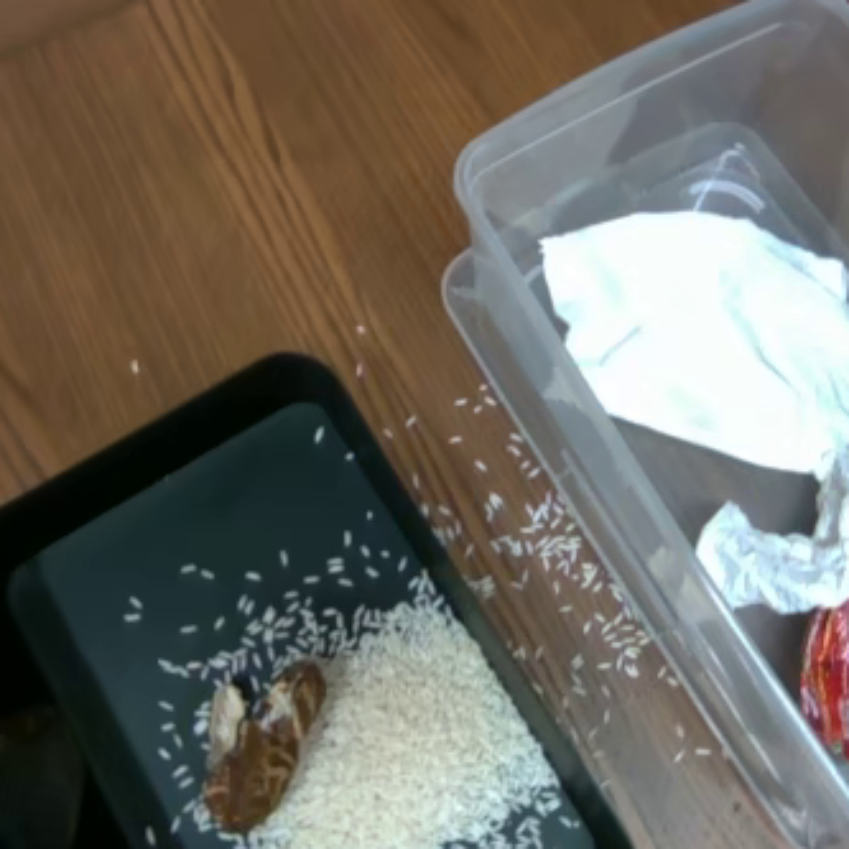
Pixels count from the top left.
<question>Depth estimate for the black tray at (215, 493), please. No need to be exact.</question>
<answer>38cm.</answer>
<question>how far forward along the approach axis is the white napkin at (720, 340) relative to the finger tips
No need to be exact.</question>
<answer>31cm.</answer>
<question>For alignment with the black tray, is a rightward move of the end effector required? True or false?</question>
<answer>False.</answer>
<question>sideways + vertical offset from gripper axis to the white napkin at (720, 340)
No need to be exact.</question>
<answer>11cm right / 5cm down.</answer>
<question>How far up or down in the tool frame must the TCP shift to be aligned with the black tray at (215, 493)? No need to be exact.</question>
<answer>11cm down.</answer>
